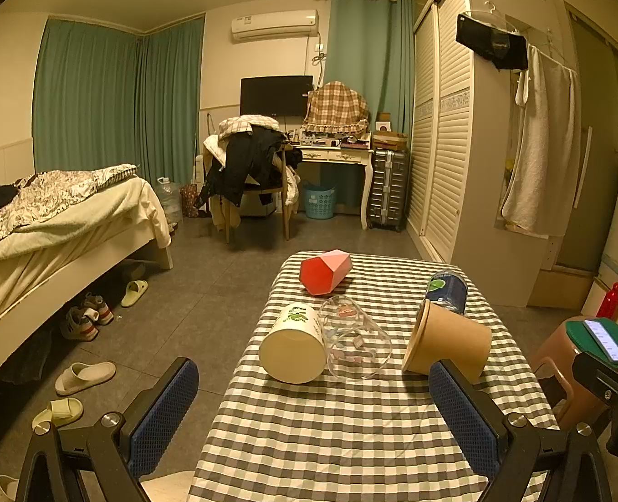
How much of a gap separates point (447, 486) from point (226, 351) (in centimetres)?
97.3

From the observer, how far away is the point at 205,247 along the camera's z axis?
1.952 m

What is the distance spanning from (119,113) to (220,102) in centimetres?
129.5

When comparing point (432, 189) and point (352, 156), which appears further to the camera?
point (352, 156)

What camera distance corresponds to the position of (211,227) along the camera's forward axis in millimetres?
2373

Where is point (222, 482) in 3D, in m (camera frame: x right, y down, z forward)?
(-0.073, 0.187, 0.163)

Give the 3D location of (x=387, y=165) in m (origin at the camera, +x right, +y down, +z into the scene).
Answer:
(0.647, -0.720, 2.202)

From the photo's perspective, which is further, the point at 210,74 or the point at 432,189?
the point at 210,74

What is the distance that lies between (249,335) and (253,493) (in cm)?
97.6

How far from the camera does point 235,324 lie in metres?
1.160

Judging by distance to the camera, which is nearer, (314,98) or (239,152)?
(239,152)

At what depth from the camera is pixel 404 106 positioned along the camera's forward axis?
2337 mm

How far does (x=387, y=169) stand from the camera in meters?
2.215

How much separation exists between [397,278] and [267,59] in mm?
2818

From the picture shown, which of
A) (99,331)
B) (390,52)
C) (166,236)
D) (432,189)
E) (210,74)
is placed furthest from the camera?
(210,74)

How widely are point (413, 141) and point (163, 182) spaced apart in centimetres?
240.3

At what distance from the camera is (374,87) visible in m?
2.324

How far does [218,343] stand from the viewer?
1038mm

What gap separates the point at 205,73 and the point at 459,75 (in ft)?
8.460

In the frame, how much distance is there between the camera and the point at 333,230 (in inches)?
93.16

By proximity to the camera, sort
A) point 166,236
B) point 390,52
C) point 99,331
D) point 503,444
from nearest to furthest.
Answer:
point 503,444 < point 99,331 < point 166,236 < point 390,52

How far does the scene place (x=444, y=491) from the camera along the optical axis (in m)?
0.148

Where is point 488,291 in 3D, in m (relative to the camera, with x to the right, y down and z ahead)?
(0.984, 0.197, 1.295)
